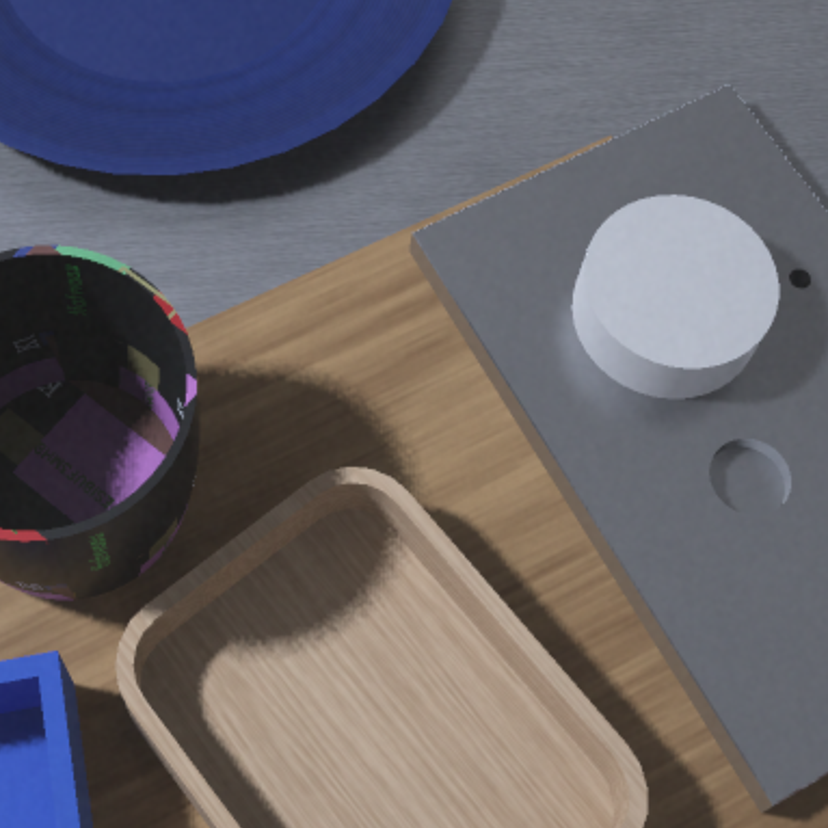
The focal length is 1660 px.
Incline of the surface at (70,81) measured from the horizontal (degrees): 22
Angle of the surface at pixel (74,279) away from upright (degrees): 1
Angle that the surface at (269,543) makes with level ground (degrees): 88
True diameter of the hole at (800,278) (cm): 0.6
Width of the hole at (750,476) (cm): 2.2
